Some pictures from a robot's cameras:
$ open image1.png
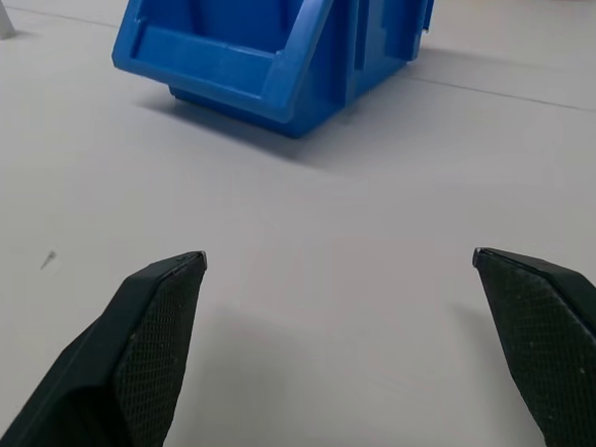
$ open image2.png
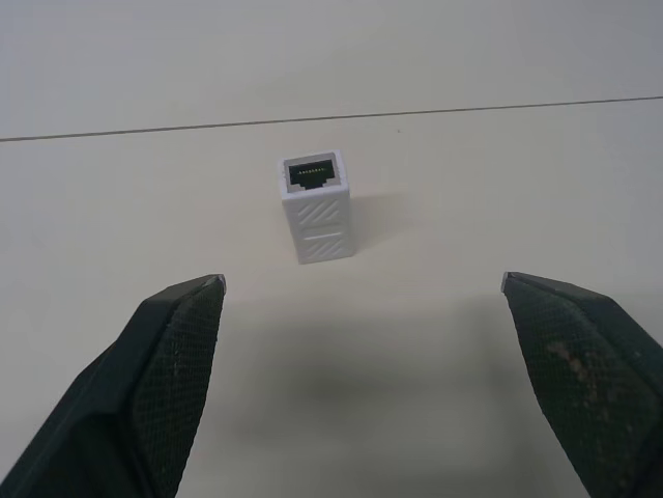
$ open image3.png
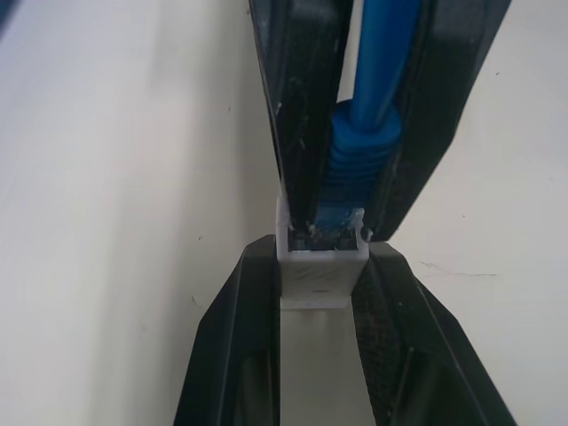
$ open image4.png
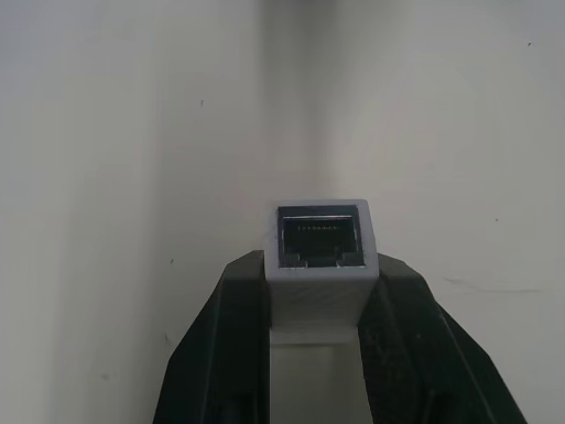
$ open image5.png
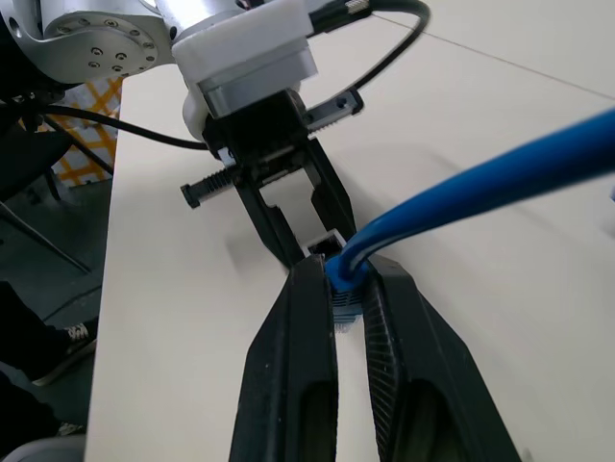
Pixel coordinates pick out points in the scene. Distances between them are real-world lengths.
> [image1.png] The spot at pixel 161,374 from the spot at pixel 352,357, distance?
about 2.3 in
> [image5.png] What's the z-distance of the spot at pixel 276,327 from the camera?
about 2.7 in
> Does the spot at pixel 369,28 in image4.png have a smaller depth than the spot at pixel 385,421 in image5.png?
no
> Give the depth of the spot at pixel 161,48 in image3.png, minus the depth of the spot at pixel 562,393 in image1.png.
3.0 in
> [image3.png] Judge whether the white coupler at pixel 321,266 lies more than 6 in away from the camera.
no
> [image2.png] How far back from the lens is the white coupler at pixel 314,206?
about 4.9 in
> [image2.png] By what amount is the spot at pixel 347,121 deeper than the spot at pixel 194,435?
about 4.5 in
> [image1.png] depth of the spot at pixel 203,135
about 8.4 in
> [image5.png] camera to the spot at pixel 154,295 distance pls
about 9.2 in
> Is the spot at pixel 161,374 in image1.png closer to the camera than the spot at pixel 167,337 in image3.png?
yes
